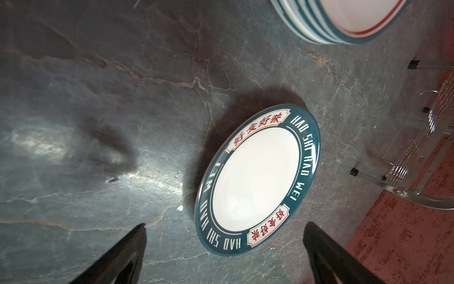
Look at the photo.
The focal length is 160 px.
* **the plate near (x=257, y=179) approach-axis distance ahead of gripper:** 0.084 metres.
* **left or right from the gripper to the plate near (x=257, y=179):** Right.
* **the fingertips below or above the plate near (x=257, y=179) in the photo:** Below.
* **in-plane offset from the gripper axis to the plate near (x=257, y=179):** 0.038 metres to the right, then 0.033 metres down.
